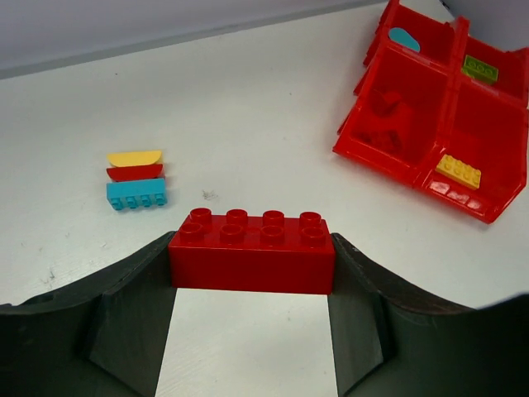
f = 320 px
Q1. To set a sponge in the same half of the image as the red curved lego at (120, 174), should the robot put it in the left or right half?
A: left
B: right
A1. A

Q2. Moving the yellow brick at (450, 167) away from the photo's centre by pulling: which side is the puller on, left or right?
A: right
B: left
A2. A

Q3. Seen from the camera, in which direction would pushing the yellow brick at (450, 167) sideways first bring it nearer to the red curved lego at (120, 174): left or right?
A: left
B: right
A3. A

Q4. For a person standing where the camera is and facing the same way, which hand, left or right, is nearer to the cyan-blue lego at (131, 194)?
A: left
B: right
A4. A

